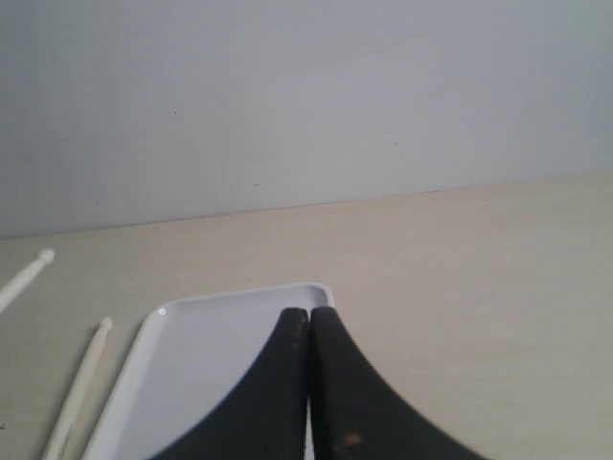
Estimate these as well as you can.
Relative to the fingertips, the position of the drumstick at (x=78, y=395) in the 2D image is lower.
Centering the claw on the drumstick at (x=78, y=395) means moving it 0.193 metres to the left and 0.217 metres down.
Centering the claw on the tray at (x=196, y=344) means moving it 0.101 metres to the left and 0.201 metres down.
